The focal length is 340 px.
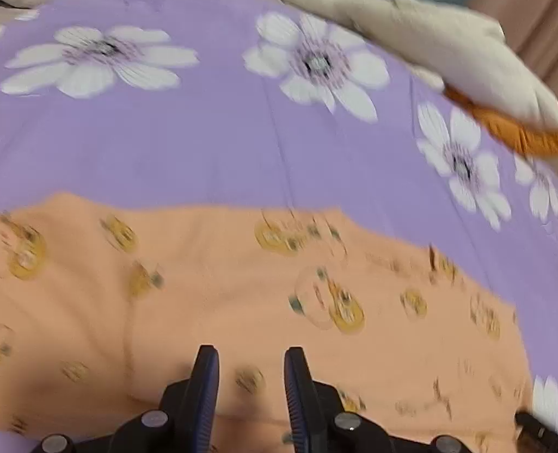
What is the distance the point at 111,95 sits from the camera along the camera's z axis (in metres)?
0.28

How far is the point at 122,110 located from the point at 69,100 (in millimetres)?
56

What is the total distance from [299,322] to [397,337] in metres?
0.07

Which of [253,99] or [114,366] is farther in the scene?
[253,99]

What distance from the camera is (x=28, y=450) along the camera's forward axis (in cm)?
8.9

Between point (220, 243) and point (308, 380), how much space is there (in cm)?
12.5

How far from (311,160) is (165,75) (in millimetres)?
195

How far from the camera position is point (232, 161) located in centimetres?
27.6

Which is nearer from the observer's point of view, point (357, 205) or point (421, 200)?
point (357, 205)

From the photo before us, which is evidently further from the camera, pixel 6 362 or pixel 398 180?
pixel 398 180

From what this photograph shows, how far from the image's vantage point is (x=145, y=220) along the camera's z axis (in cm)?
19.5

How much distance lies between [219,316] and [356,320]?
88mm

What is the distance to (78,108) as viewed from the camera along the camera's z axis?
9.83 inches

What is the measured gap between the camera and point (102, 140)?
0.23m

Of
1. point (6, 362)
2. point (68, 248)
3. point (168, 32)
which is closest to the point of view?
point (6, 362)

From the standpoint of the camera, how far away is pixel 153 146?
9.88 inches

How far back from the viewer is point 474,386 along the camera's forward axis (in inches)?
8.04

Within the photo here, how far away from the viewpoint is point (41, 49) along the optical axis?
302 millimetres

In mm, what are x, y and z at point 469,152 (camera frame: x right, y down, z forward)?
(357, -149, 546)

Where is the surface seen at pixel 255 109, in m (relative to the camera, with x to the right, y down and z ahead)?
(-0.025, -0.130, 0.354)

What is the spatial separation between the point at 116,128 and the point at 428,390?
309mm

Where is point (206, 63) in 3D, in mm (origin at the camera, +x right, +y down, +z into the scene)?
(-92, -220, 401)

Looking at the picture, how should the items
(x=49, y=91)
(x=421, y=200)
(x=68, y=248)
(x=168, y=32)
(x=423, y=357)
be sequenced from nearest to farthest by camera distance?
(x=68, y=248) → (x=423, y=357) → (x=49, y=91) → (x=421, y=200) → (x=168, y=32)
